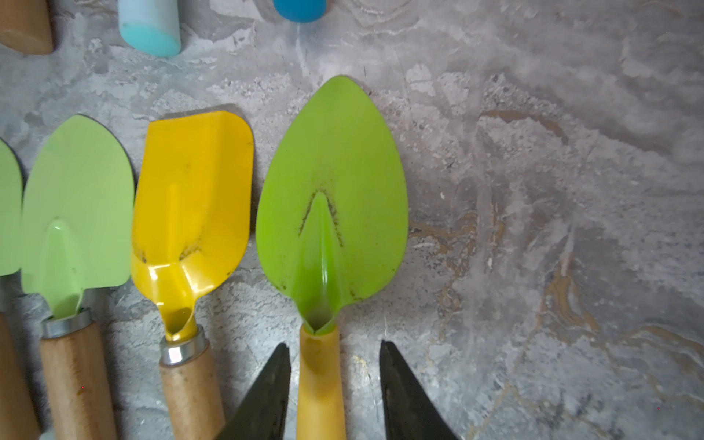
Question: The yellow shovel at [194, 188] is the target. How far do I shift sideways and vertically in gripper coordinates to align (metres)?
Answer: 0.071 to the left, 0.046 up

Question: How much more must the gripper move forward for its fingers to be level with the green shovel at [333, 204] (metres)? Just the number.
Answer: 0.034

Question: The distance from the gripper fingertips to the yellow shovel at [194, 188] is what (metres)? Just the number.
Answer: 0.098

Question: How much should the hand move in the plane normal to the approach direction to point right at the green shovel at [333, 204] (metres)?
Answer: 0.003 to the left, 0.045 up

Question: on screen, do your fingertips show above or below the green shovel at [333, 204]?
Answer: below

